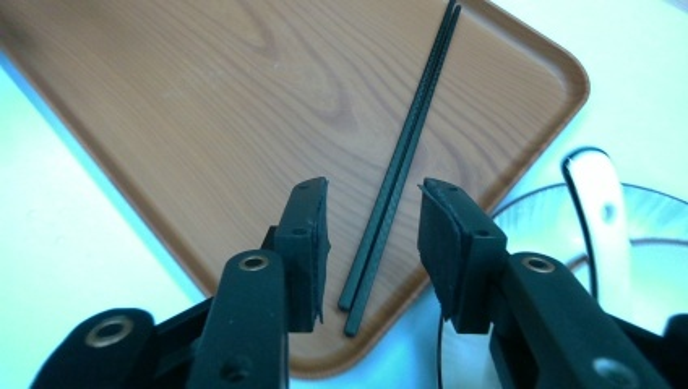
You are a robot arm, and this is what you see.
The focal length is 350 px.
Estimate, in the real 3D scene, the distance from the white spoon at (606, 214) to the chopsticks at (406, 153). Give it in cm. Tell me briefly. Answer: Roughly 11.2 cm.
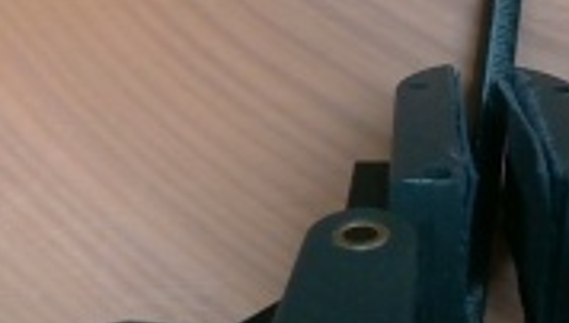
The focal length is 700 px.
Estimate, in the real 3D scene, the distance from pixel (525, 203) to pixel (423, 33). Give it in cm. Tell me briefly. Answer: Roughly 4.2 cm.
